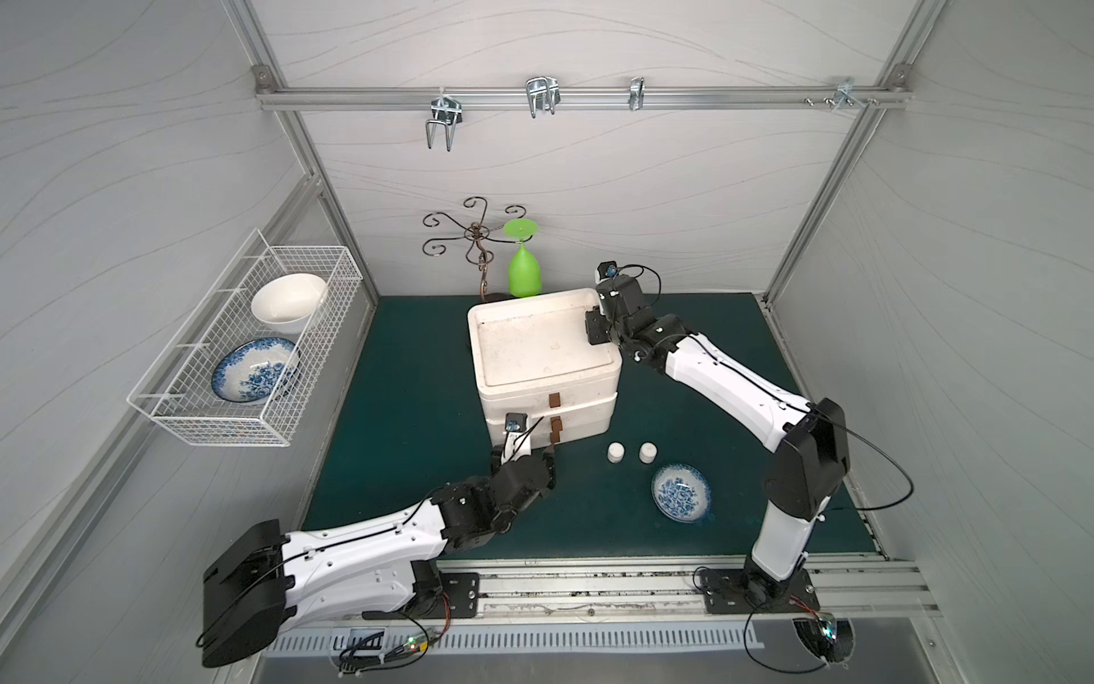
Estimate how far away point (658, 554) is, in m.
0.80
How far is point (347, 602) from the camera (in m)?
0.53
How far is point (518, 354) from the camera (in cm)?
80.9
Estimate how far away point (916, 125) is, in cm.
80.1
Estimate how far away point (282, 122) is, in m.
0.84
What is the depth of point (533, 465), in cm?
61.4
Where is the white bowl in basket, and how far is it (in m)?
(284, 305), 0.742 m
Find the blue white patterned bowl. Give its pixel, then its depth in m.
(682, 495), 0.861 m
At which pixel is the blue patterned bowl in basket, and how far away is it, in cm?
(247, 372), 65.5 cm
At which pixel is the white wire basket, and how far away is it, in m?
(247, 366), 0.654 m
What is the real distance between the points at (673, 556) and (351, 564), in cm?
58.4
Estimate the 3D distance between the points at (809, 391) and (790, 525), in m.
0.65
